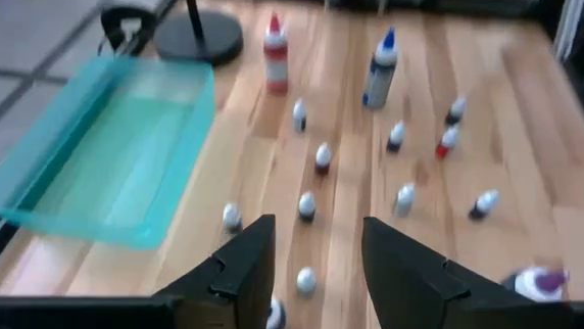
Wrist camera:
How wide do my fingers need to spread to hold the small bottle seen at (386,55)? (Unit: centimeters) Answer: ~3.5 cm
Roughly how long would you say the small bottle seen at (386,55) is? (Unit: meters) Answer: ~0.118 m
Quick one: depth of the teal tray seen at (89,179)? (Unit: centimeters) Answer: ~42.9 cm
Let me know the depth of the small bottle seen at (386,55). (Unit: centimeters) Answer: ~43.1 cm
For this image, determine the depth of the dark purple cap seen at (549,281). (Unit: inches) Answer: ~9.8 in
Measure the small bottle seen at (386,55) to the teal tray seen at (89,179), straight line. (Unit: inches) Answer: ~16.6 in
